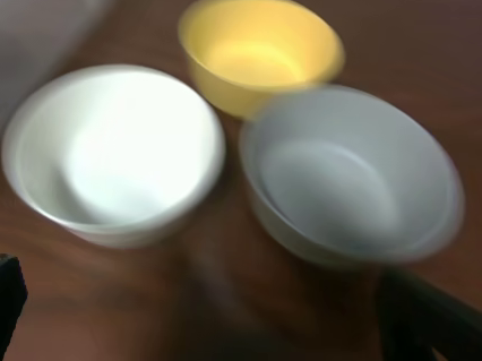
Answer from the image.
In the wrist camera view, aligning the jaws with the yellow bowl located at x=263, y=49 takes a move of 6cm to the right and 2cm up.
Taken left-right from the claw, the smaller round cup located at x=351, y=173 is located 11cm to the right.
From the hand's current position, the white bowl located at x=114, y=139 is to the left.
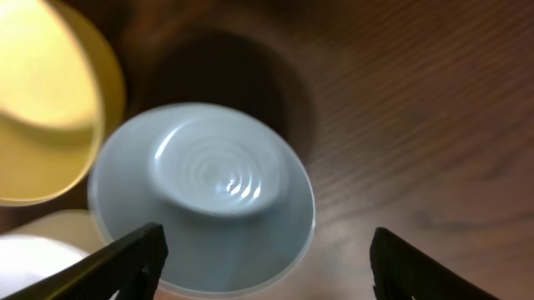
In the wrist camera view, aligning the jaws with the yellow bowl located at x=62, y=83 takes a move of 13cm to the left and 4cm up.
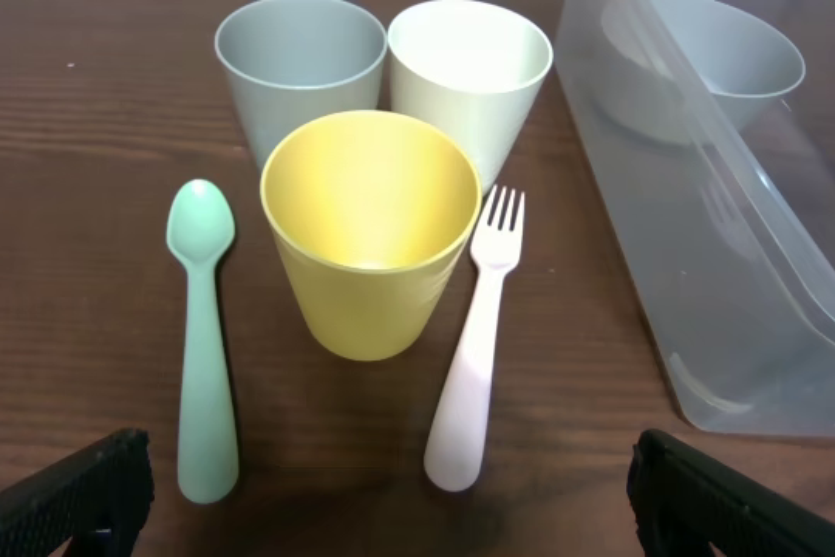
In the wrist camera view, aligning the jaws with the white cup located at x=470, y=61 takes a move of 5cm to the right and 6cm up.
